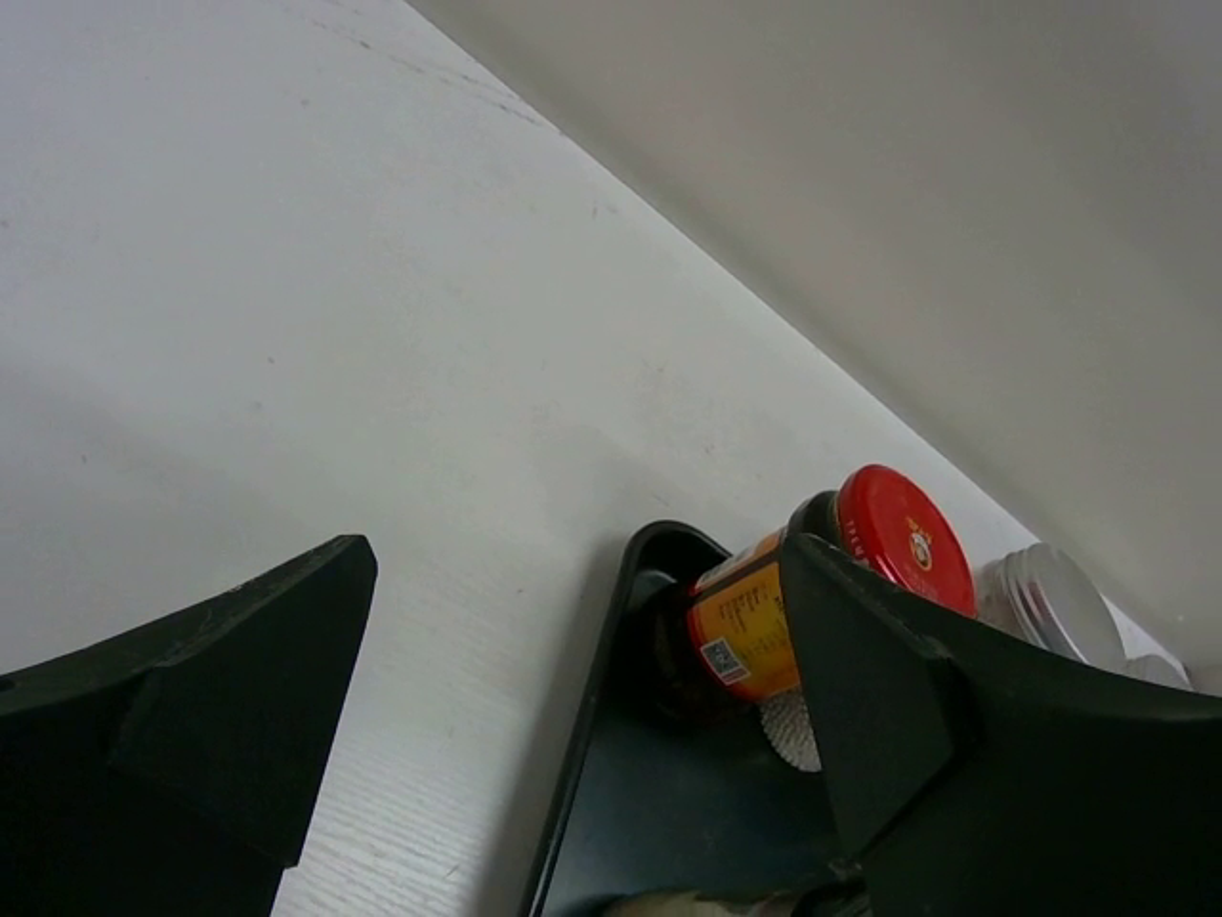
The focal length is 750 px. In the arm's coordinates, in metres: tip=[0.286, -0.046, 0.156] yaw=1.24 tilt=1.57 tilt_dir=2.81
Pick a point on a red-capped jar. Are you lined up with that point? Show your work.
Red-capped jar: at (715, 631)
Where the gripper would land if lowered straight down: (313, 750)
Gap right in the image ≈ 0.126 m
Gap up in the image ≈ 0.057 m
Image right, in the arm's axes = (cos(yaw), sin(yaw)) = (cos(1.24), sin(1.24)) = (0.325, 0.946)
Image up, in the arm's axes = (-sin(yaw), cos(yaw)) = (-0.946, 0.325)
Move = gap right × image right + gap up × image up = 0.126 × (0.325, 0.946) + 0.057 × (-0.946, 0.325) = (-0.013, 0.138) m
New position = tip + move = (0.286, -0.046) + (-0.013, 0.138) = (0.273, 0.092) m
Length of the move = √((-0.013)² + 0.138²) = 0.139 m
Lined up (within 0.02 m)? 0.139 ≥ 0.02, so no
